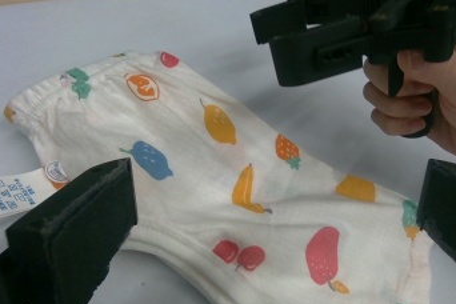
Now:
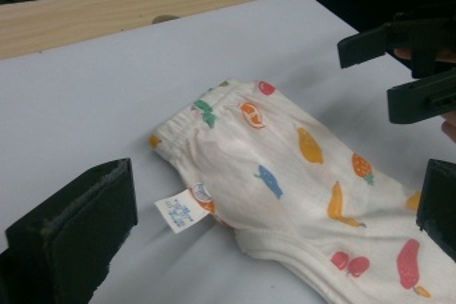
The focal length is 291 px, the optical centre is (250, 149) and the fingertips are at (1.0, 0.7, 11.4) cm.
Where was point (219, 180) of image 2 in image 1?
[77, 156]
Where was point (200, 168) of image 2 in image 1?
[59, 143]
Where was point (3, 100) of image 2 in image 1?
out of view
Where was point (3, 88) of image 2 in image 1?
out of view
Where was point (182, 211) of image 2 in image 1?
[20, 192]
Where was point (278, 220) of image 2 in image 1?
[141, 202]
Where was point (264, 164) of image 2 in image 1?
[153, 142]
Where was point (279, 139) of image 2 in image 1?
[175, 114]
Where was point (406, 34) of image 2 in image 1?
[326, 5]
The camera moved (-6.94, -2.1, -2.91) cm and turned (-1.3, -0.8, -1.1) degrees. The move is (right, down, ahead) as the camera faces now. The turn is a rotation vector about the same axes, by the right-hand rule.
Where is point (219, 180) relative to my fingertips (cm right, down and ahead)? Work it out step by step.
Same point in image 1: (77, 156)
Lens distortion: small
With the camera's turn undone = (77, 156) rotated by (1.3, 0.8, 1.1) degrees = (82, 146)
Shift in x = 82 − 219 = -137 px
Pixels from centre = 82 − 250 = -168 px
Depth = (focal length × move right − pixels from centre × move ahead) / shift = (291 × (-6.94) − (-168) × (-2.91)) / (-137) = (-2019.54 − 488.88) / (-137) = -2508.42 / (-137) = 18.3 cm
Right of the camera = (x − centre x) × depth / focal length = (219 − 250) × 18.3 / 291 = -1.9 cm
Down from the camera = (y − centre y) × depth / focal length = (180 − 149) × 18.3 / 291 = 1.9 cm
Offset = (right, down, depth) − fingertips = (-1.9, 1.9, 18.3) − (1.0, 0.7, 11.4) = (-2.9, 1.2, 6.9) cm
Between the fingers? no
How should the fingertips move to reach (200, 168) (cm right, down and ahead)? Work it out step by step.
Same point in image 1: (59, 143)
Lens distortion: small
With the camera's turn undone = (59, 143) rotated by (1.3, 0.8, 1.1) degrees = (65, 133)
Shift in x = 65 − 200 = -135 px
Pixels from centre = 65 − 250 = -185 px
Depth = (focal length × move right − pixels from centre × move ahead) / shift = (291 × (-6.94) − (-185) × (-2.91)) / (-135) = (-2019.54 − 538.35) / (-135) = -2557.89 / (-135) = 18.9 cm
Right of the camera = (x − centre x) × depth / focal length = (200 − 250) × 18.9 / 291 = -3.2 cm
Down from the camera = (y − centre y) × depth / focal length = (168 − 149) × 18.9 / 291 = 1.2 cm
Offset = (right, down, depth) − fingertips = (-3.2, 1.2, 18.9) − (1.0, 0.7, 11.4) = (-4.2, 0.5, 7.5) cm
Between the fingers? no
